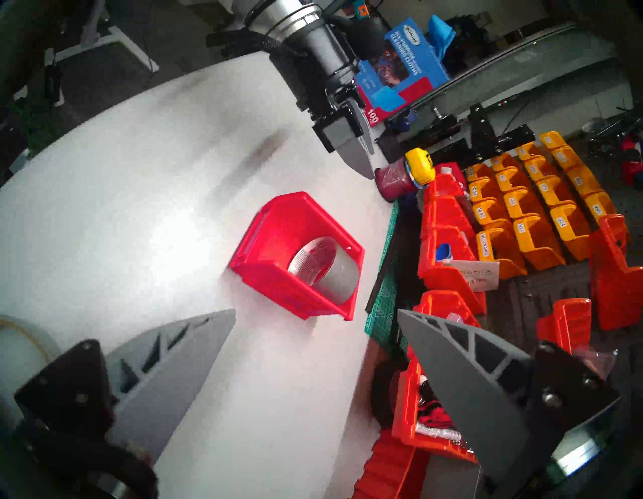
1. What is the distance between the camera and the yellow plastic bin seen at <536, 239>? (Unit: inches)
Looks like 17.2 inches.
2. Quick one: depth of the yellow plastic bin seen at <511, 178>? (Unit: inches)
It's roughly 22.4 inches from the lens.
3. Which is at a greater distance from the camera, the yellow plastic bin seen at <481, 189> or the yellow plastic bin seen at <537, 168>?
The more distant is the yellow plastic bin seen at <481, 189>.
